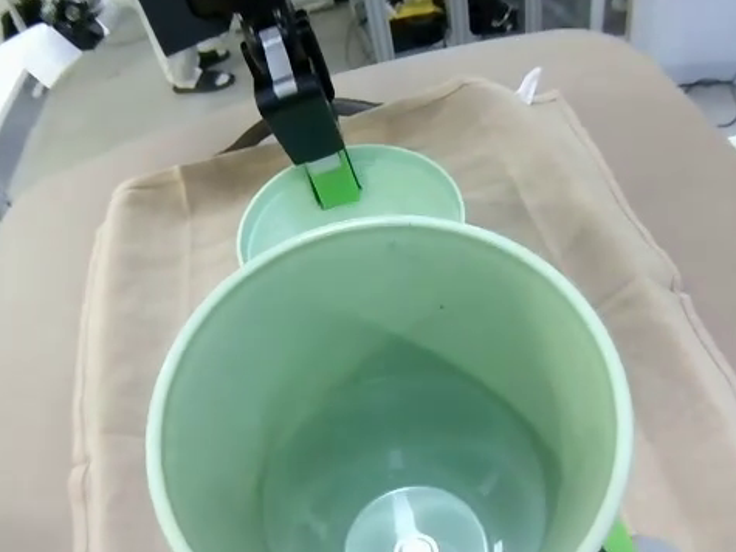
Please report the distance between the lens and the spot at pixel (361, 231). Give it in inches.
I'd say 5.0 in.
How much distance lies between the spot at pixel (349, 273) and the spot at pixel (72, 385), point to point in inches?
Roughly 10.3 in in a straight line.
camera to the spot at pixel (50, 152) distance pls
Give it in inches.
Approximately 84.0 in.
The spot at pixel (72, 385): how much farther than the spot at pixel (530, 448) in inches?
It's 6.5 in deeper.
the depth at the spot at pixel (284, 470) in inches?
Roughly 5.8 in from the viewpoint.
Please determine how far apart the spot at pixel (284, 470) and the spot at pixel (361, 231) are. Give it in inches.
They're about 2.7 in apart.
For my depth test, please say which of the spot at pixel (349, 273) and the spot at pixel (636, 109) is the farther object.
The spot at pixel (636, 109) sits farther back.
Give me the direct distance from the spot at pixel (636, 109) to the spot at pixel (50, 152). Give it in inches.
About 94.0 in.
